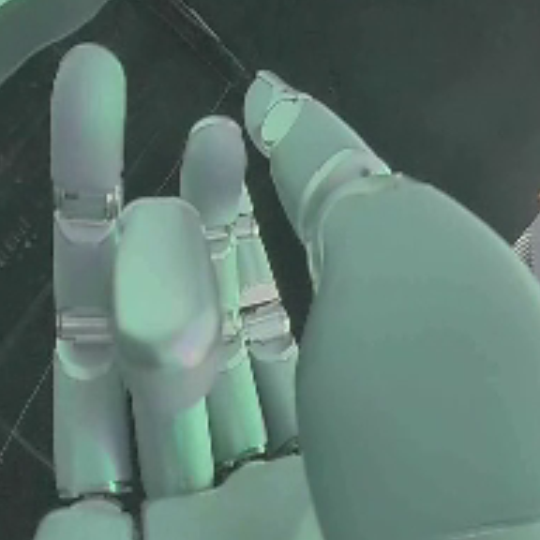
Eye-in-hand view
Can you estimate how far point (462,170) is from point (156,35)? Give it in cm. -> 90.6cm
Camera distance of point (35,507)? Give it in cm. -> 58.9cm
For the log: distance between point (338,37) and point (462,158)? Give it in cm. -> 45.5cm
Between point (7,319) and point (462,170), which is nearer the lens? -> Point (7,319)
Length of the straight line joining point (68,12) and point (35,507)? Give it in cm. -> 65.6cm
